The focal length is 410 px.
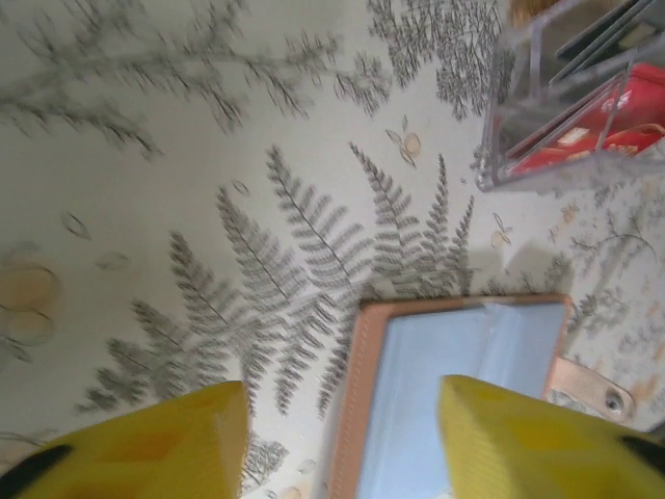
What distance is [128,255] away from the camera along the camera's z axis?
106mm

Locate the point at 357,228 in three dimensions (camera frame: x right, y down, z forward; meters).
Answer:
(0.008, -0.008, 0.146)

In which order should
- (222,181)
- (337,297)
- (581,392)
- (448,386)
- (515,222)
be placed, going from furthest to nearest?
(581,392)
(515,222)
(337,297)
(222,181)
(448,386)

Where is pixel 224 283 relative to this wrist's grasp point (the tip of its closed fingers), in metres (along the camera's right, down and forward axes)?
(-0.035, -0.024, 0.029)

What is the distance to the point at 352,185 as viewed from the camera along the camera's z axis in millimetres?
140

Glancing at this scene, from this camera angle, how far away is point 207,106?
0.108 meters

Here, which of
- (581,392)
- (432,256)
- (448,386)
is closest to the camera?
(448,386)

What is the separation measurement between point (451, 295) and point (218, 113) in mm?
126

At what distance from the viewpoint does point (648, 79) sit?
0.446 feet

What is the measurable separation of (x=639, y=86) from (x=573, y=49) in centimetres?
2.6

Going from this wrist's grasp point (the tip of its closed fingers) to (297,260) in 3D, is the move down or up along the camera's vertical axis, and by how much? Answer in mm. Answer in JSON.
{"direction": "up", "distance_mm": 31}

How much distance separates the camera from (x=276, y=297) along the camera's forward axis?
134mm

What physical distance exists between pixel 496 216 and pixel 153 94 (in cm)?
15.1

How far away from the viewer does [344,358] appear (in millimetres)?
157

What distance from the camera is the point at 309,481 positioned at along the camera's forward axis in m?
0.162

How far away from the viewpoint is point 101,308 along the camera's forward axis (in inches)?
4.13

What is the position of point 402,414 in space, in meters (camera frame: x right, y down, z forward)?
(0.028, 0.069, 0.170)

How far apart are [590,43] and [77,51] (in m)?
0.160

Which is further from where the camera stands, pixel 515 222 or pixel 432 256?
pixel 515 222

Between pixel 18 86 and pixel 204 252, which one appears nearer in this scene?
pixel 18 86

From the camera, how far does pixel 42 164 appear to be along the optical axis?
9.1cm

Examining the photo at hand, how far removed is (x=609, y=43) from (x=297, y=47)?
0.109 metres

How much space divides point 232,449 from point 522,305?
16.9 centimetres

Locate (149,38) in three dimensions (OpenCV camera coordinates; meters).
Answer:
(-0.045, -0.051, 0.097)

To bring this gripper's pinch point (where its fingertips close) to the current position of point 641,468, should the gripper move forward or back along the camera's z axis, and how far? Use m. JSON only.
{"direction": "back", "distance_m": 0.039}

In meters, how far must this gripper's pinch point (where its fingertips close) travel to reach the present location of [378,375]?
0.071

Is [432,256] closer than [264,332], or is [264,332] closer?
[264,332]
